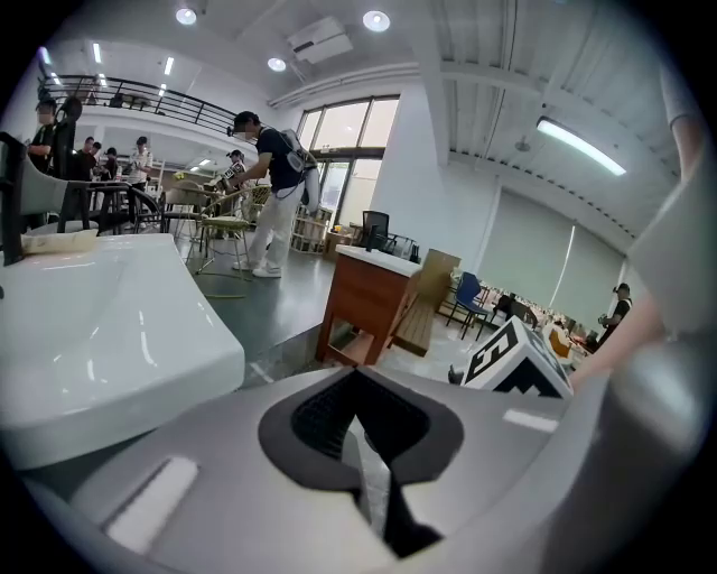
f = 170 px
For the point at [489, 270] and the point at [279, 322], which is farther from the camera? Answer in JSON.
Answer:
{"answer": "point at [489, 270]"}
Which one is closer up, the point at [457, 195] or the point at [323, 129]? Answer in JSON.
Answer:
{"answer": "point at [457, 195]"}
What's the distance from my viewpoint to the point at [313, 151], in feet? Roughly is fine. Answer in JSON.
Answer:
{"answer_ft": 13}
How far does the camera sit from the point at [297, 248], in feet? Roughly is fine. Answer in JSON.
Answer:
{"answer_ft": 10}
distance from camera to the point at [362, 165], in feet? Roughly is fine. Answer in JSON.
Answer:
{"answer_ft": 12}
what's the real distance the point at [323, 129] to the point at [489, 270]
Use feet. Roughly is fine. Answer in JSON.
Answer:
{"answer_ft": 19}
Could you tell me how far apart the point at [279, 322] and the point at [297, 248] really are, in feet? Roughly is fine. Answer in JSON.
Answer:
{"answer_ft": 8}
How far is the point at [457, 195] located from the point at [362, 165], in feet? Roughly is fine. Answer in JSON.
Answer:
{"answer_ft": 8}
